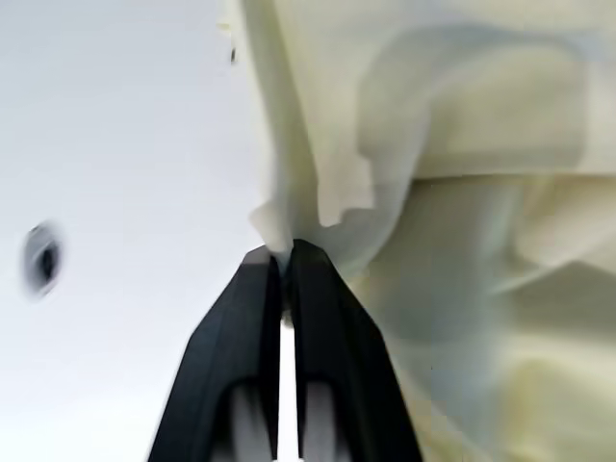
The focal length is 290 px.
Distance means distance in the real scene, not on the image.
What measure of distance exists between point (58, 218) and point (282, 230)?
0.271 metres

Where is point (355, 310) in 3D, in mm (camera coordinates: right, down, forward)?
(10, 14, 64)

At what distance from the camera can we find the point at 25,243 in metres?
0.274

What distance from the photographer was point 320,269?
0.072m

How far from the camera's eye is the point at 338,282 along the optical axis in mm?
70

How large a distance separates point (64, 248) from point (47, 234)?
0.097 feet

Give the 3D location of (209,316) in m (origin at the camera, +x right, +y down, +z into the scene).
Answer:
(-0.022, 0.015, 0.064)

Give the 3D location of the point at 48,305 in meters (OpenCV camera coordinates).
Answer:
(-0.227, 0.053, 0.254)

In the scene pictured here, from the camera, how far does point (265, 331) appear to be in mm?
62

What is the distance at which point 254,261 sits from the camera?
77mm

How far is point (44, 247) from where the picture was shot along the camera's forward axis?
0.263 meters

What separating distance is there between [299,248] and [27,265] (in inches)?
12.72

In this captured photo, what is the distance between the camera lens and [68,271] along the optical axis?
9.75 inches

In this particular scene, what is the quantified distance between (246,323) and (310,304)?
0.014 m

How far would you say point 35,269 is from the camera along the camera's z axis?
266 mm

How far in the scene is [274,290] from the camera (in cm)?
7.2
